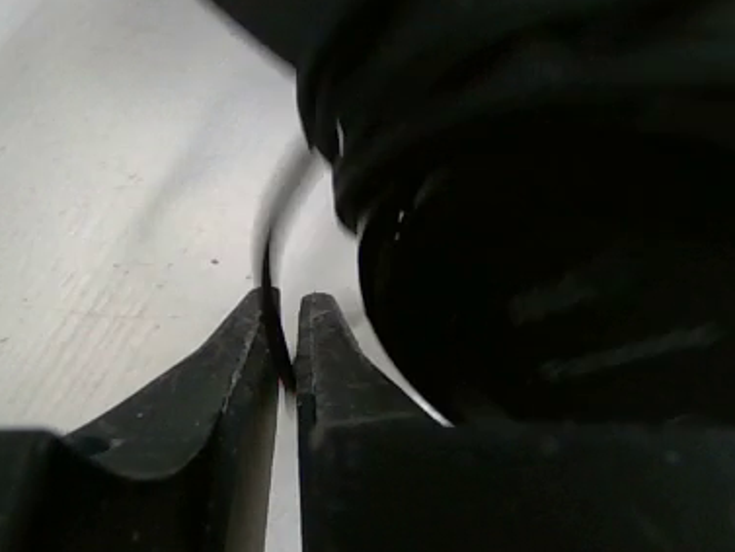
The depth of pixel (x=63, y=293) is 24.9 cm.
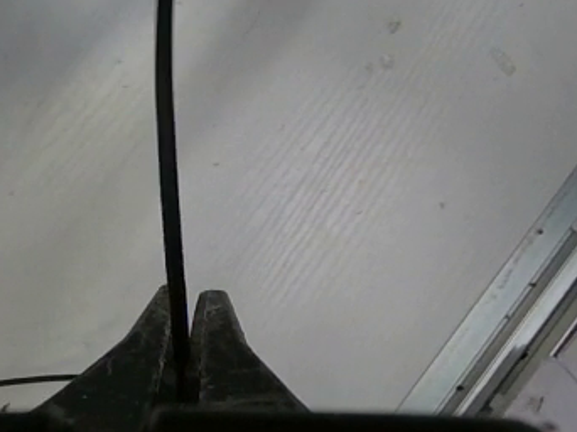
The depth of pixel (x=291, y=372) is 29.9 cm.
